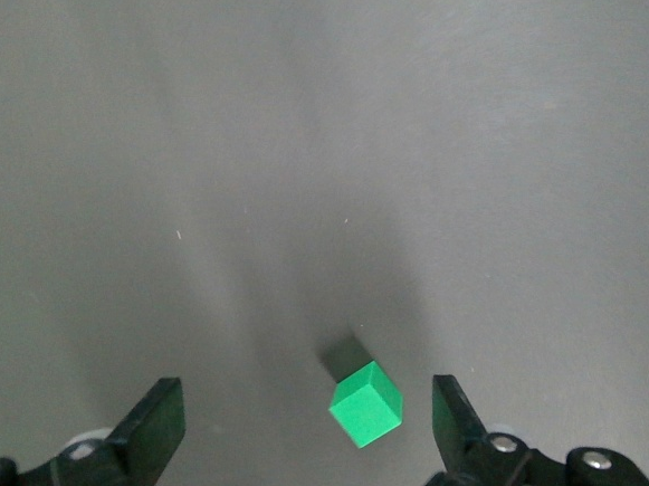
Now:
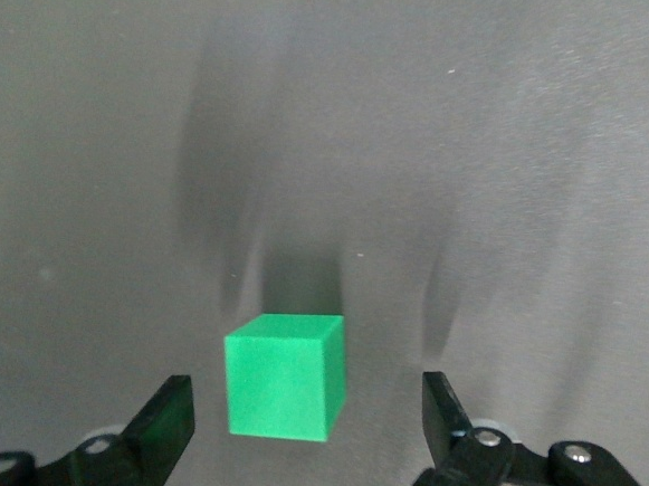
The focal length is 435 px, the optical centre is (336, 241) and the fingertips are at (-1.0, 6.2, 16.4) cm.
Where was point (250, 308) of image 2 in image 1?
[328, 385]
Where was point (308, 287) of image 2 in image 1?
[350, 357]
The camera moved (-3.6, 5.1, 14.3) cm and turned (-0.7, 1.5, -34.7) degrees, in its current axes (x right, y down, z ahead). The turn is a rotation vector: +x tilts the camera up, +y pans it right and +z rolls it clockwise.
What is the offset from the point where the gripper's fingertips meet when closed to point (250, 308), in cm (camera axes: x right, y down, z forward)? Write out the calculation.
Same point in image 1: (328, 385)
Lens distortion: small
With the camera's turn undone = (328, 385) rotated by (0.7, -1.5, 34.7) degrees = (238, 346)
Shift in y = 346 - 308 = 38 px
Pixels from centre = 346 - 241 = 105 px
Depth = (focal length * move down - pixels from centre * move ahead) / shift = (435 * 5.1 - 105 * 14.3) / 38 = (2218.5 - 1501.5) / 38 = 717 / 38 = 18.9 cm
Right of the camera = (x - centre x) * depth / focal length = (250 - 336) * 18.9 / 435 = -3.7 cm
Down from the camera = (y - centre y) * depth / focal length = (308 - 241) * 18.9 / 435 = 2.9 cm
Offset = (right, down, depth) - fingertips = (-3.7, 2.9, 18.9) - (-1.0, 6.2, 16.4) = (-2.7, -3.3, 2.5) cm
Between the fingers? no
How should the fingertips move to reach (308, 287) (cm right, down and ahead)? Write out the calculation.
Same point in image 1: (350, 357)
Lens distortion: small
With the camera's turn undone = (350, 357) rotated by (0.7, -1.5, 34.7) degrees = (272, 336)
Shift in y = 336 - 287 = 49 px
Pixels from centre = 336 - 241 = 95 px
Depth = (focal length * move down - pixels from centre * move ahead) / shift = (435 * 5.1 - 95 * 14.3) / 49 = (2218.5 - 1358.5) / 49 = 860 / 49 = 17.6 cm
Right of the camera = (x - centre x) * depth / focal length = (308 - 336) * 17.6 / 435 = -1.1 cm
Down from the camera = (y - centre y) * depth / focal length = (287 - 241) * 17.6 / 435 = 1.9 cm
Offset = (right, down, depth) - fingertips = (-1.1, 1.9, 17.6) - (-1.0, 6.2, 16.4) = (-0.1, -4.3, 1.2) cm
Between the fingers? no
